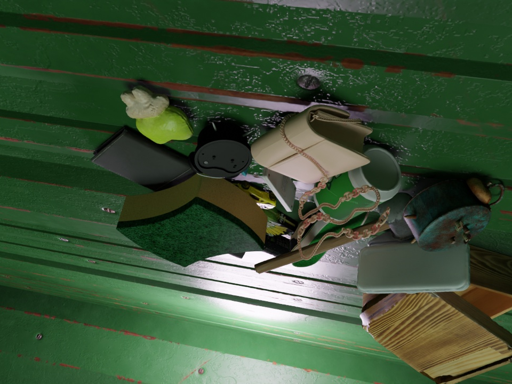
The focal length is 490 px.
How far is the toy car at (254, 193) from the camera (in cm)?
95.3
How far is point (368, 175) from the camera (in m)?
0.72
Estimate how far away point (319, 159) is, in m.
0.61
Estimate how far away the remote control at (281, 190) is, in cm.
85.1
